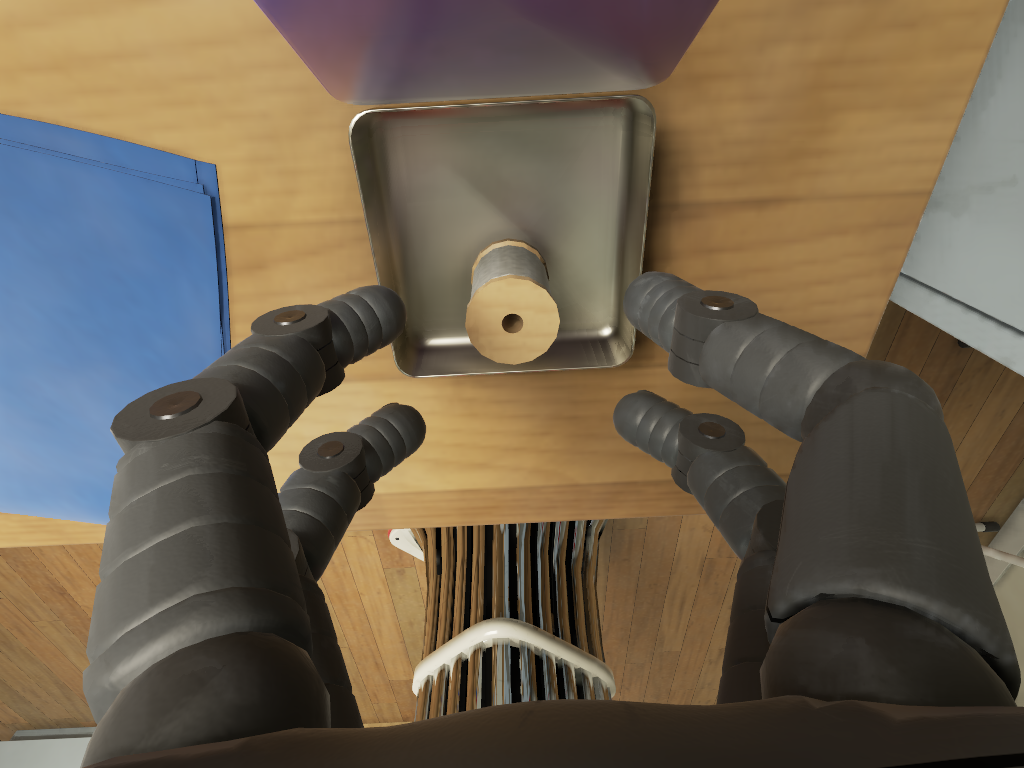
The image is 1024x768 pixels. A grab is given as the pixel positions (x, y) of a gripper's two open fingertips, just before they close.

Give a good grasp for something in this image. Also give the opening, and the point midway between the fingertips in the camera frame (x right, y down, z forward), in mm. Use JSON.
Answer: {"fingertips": [[440, 291], [581, 281]], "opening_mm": 52, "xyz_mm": [0, -36, 178]}

